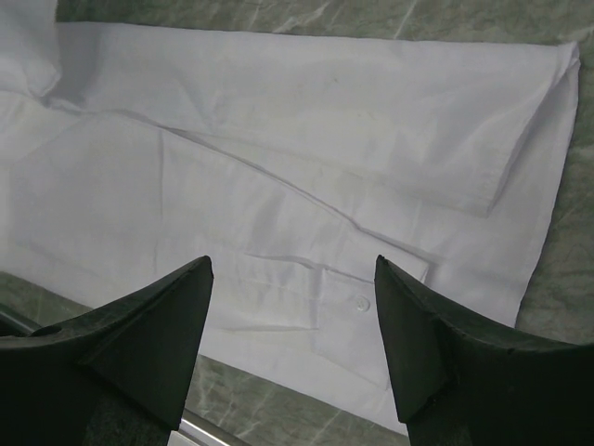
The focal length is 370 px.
<question>Is point 433,120 less than 20 inches away from where the picture was taken?
A: Yes
B: No</question>
<answer>A: Yes</answer>
<question>Find the distance between point 153,182 and the camera.
A: 44.5 inches
B: 24.1 inches
C: 13.1 inches
D: 7.1 inches</question>
<answer>C: 13.1 inches</answer>
<question>From the viewpoint of this shot, is point 52,341 under 3.5 inches away?
A: Yes
B: No</question>
<answer>A: Yes</answer>
